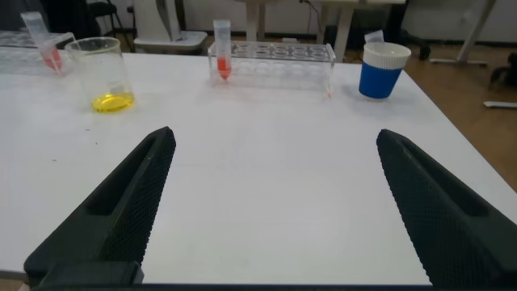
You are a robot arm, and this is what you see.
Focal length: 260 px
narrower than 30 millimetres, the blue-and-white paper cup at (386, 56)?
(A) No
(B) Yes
A
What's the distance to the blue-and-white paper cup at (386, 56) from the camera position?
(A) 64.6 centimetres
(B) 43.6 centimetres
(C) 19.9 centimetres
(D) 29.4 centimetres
B
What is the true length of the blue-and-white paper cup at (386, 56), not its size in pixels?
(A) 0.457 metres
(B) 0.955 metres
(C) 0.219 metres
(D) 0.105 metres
D
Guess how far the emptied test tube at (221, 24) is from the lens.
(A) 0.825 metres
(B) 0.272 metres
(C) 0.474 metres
C
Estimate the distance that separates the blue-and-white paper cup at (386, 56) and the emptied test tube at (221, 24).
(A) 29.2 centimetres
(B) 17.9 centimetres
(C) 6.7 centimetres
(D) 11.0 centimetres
A
